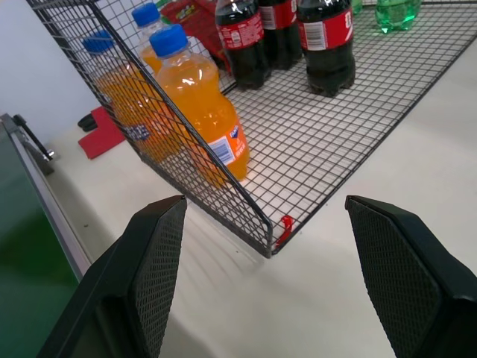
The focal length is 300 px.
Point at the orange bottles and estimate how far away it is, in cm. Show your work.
Pixel: (201, 112)
Edge pixels: (154, 34), (249, 152)
Apparent size = √((249 - 154)² + (152 - 34)²) = 151 px
True size ≈ 14.3 cm
Distance = focal length · true size / apparent size = 300 · 14.3 / 151 = 28.4 cm
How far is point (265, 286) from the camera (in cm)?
23.2
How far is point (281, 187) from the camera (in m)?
0.299
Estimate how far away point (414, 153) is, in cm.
27.6
